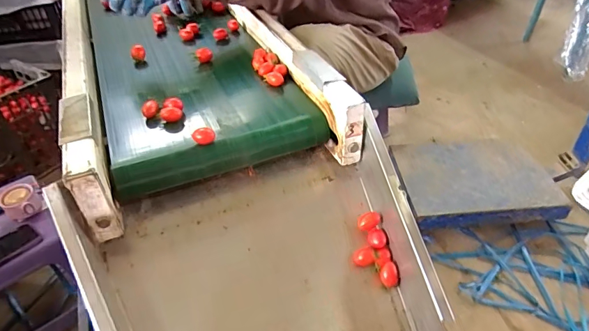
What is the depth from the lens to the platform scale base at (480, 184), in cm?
114.5
